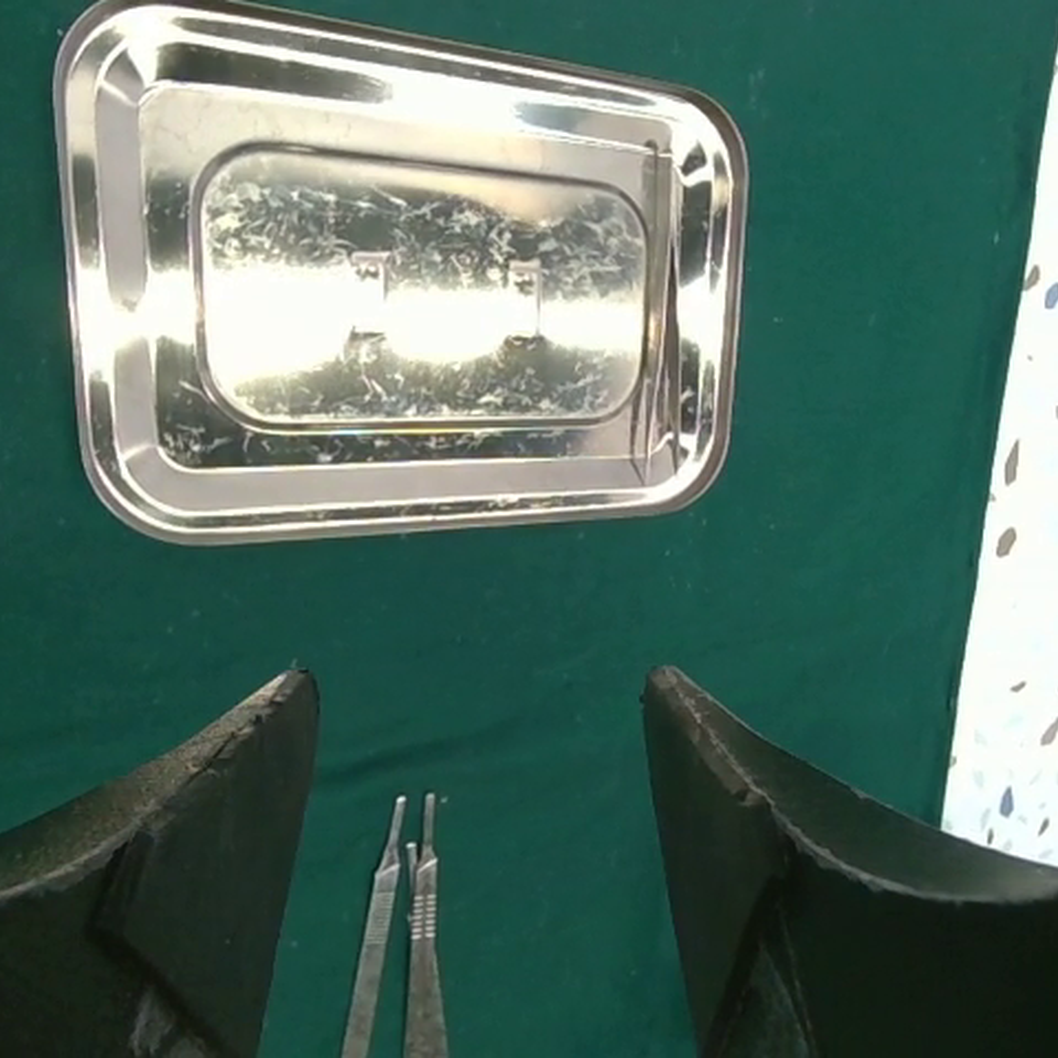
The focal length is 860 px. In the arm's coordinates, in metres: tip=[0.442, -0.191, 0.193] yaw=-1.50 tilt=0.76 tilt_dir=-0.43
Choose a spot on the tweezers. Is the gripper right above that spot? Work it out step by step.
Tweezers: pixel (424, 1026)
Going straight down, the gripper lands at: (295, 519)
Offset right in the image ≈ 0.046 m
Offset up in the image ≈ -0.226 m
Image right, in the arm's axes = (cos(yaw), sin(yaw)) = (cos(-1.50), sin(-1.50)) = (0.071, -0.997)
Image up, in the arm's axes = (-sin(yaw), cos(yaw)) = (0.997, 0.071)
Move = offset right * image right + offset up * image up = 0.046 * (0.071, -0.997) + (-0.226) * (0.997, 0.071) = (-0.222, -0.062) m
Target = tip + move = (0.442, -0.191) + (-0.222, -0.062) = (0.220, -0.253) m
Distance to move = sqrt((-0.222)^2 + (-0.062)^2) = 0.230 m
Lined up (within 0.02 m)? 0.230 >= 0.02, so no
